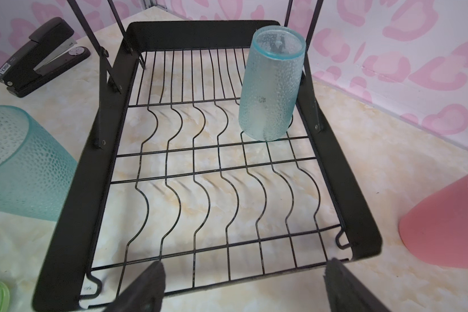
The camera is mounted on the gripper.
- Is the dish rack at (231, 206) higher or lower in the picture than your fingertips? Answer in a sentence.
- The dish rack at (231, 206) is higher in the picture.
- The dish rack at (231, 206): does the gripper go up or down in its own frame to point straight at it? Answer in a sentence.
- It's down.
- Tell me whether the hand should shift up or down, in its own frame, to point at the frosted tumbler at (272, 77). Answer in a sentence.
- You'd move up.
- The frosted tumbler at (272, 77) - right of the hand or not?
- yes
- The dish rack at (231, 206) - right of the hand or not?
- no
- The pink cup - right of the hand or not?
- yes
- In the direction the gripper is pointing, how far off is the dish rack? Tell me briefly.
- Looks like 12.5 centimetres.
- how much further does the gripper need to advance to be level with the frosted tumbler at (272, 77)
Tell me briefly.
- Around 16.0 centimetres forward.
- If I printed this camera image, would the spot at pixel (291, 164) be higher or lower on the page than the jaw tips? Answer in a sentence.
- The spot at pixel (291, 164) is higher in the camera image.
